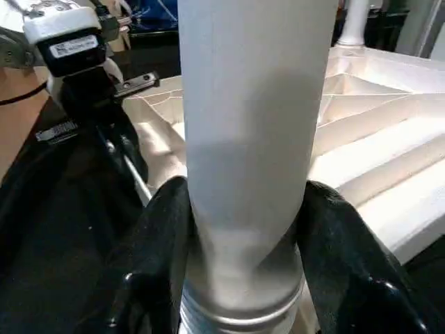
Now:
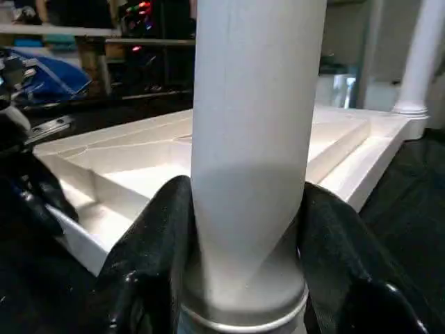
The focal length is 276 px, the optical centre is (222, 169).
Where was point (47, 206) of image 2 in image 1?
[125, 158]
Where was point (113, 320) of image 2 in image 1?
on the gripper
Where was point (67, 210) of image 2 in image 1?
[138, 166]
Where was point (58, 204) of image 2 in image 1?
[132, 159]
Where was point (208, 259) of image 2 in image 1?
moved
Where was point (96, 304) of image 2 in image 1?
on the gripper
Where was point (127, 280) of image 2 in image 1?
on the gripper
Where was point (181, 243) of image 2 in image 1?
on the gripper
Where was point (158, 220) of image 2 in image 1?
on the gripper
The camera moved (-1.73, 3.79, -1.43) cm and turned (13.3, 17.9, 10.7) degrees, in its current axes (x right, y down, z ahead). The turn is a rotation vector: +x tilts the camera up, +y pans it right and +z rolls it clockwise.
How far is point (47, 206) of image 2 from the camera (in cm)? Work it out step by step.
In image 1: (125, 158)
Lens distortion: small
With the camera's turn undone = (125, 158) rotated by (-13.3, -17.9, -10.7) degrees = (14, 259)
Disparity in y = 259 - 206 = 53 px
Pixels from centre = 259 - 169 = 90 px
Depth = (focal length * move down - pixels from centre * move ahead) / disparity = (276 * 3.79 - 90 * (-1.43)) / 53 = (1046.04 - (-128.7)) / 53 = 1174.74 / 53 = 22.2 cm
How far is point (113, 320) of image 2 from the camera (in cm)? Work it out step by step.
In image 1: it moves with the camera, so can't triangulate
Depth by eye ≈ 5.0 cm
